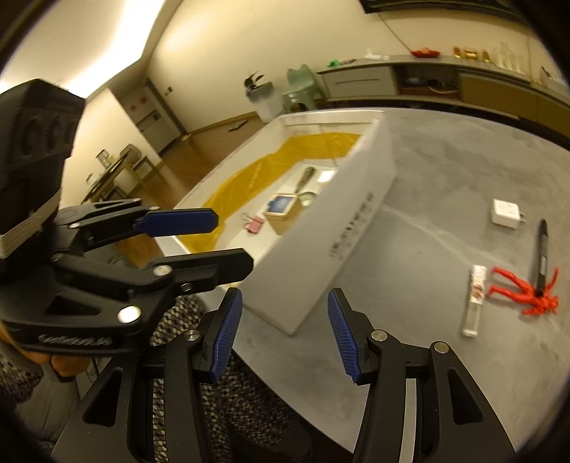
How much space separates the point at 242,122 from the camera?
2.979 metres

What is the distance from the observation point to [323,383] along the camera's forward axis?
0.190 meters

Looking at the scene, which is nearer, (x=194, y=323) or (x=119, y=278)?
(x=119, y=278)

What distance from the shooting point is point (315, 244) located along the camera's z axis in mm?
210

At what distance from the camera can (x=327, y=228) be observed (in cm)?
21.5

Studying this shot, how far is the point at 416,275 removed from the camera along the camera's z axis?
8.59 inches

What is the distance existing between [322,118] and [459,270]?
31.3 centimetres

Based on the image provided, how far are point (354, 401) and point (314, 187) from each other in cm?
35.1

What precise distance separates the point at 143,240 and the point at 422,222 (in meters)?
2.390

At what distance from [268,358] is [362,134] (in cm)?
35.0

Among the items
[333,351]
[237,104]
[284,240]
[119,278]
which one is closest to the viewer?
[119,278]

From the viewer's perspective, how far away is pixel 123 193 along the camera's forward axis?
11.688ft

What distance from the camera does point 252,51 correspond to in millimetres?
1882

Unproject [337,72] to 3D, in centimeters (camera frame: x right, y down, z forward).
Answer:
(43.2, -128.4, 134.3)

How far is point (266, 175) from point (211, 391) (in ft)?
1.304

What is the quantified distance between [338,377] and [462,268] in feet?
0.617

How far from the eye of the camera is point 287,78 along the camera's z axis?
6.025 feet

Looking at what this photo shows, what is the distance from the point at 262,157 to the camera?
1.323 feet

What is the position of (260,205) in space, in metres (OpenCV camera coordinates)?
(-0.043, -0.060, 0.435)

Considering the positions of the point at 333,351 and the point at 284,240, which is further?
the point at 333,351

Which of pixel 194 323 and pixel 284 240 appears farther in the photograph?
pixel 194 323

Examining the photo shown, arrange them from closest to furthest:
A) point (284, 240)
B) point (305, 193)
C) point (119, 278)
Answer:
point (119, 278)
point (284, 240)
point (305, 193)

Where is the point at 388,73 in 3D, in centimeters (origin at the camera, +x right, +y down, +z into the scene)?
(73.4, -112.9, 108.0)
